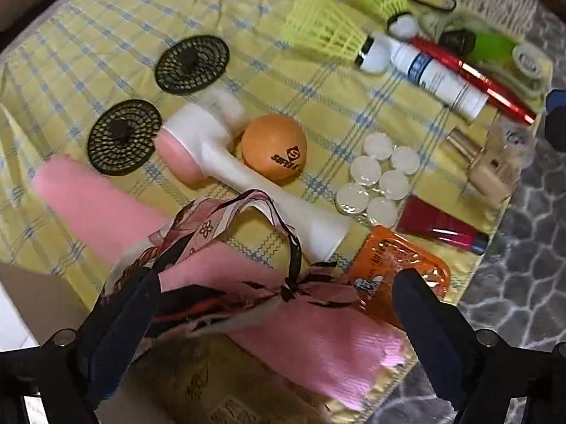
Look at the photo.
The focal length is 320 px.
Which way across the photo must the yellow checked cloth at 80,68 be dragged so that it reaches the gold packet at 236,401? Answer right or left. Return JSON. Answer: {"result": "right"}
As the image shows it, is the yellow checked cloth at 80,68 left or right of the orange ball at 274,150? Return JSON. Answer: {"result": "left"}
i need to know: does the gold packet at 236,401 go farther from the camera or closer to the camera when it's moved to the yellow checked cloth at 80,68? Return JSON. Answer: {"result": "farther"}
